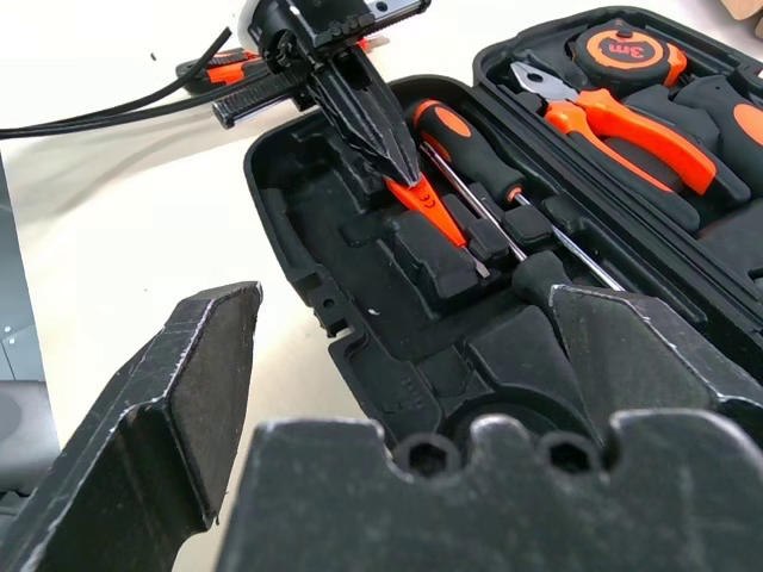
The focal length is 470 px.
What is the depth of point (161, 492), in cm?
6.4
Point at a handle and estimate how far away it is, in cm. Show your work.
Pixel: (454, 137)
Endpoints: (452, 166), (482, 135)
Size in the image = √((482 − 452)² + (166 − 135)²) = 43 px
Physical size ≈ 2.3 cm
Depth = focal length × physical size / size in the image = 470 × 2.3 / 43 = 25.1 cm
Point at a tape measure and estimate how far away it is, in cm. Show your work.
Pixel: (621, 58)
Endpoints: (578, 37), (671, 84)
Size in the image = √((671 − 578)² + (84 − 37)²) = 104 px
Physical size ≈ 6.3 cm
Depth = focal length × physical size / size in the image = 470 × 6.3 / 104 = 28.5 cm
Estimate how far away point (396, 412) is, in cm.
17.3
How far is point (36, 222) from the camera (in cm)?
28.0
